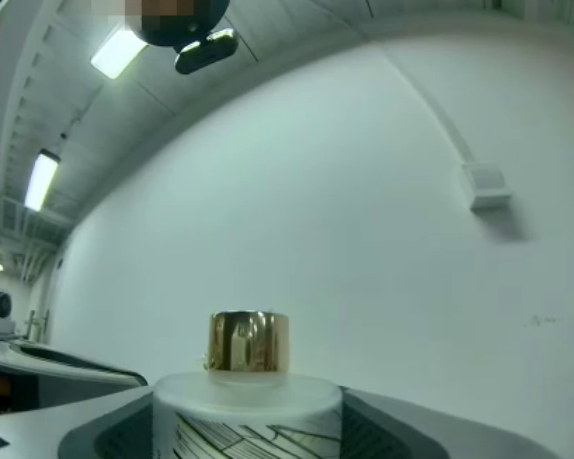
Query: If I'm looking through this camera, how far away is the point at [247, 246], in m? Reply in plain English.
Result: Close to 0.557 metres.
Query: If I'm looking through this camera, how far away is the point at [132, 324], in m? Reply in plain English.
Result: Close to 0.623 metres.
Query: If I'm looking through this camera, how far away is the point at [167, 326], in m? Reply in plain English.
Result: Close to 0.544 metres.
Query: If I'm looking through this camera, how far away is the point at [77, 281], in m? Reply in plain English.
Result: Close to 1.155 metres.
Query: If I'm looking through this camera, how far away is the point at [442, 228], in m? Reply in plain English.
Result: Close to 0.386 metres.
